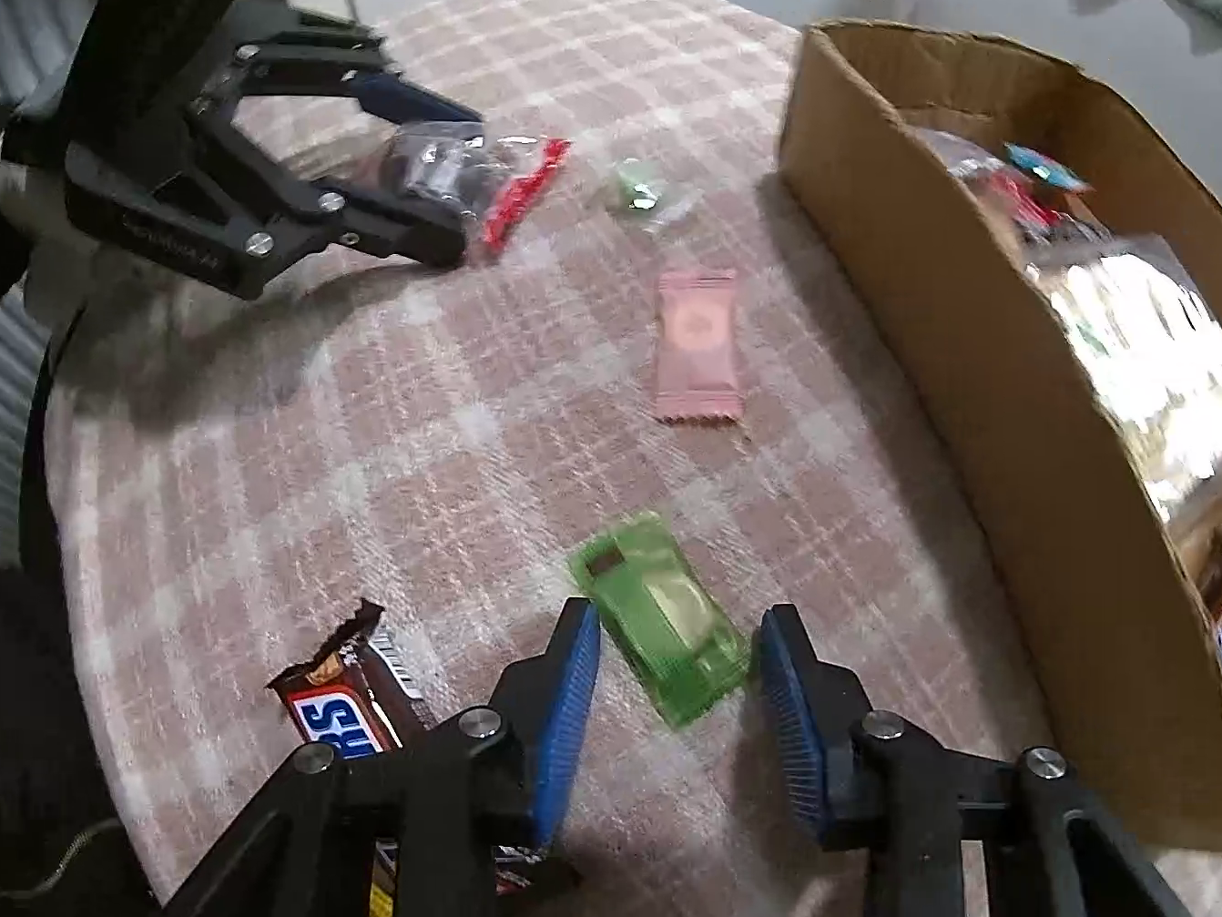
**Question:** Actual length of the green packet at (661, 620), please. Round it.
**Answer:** 5 cm

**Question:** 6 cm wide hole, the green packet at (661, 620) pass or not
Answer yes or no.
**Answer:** yes

